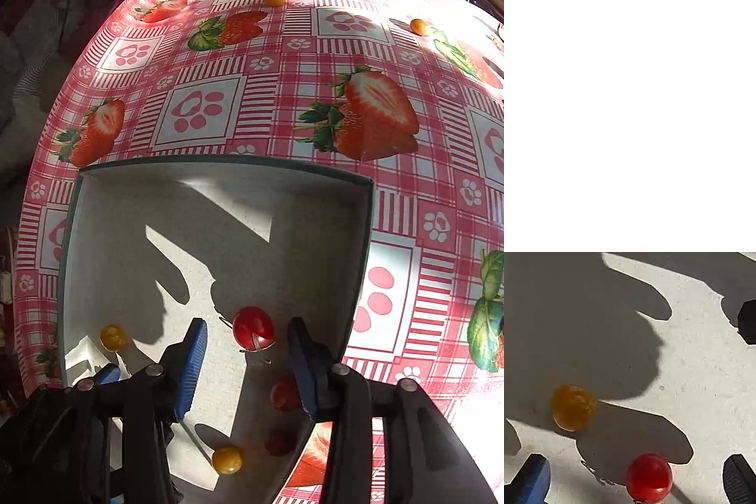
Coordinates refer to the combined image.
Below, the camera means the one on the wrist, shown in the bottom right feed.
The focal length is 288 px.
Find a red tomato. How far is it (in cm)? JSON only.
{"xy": [648, 477], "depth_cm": 11.7}
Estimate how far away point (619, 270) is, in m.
0.157
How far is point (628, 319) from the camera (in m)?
0.151
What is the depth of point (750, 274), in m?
0.158
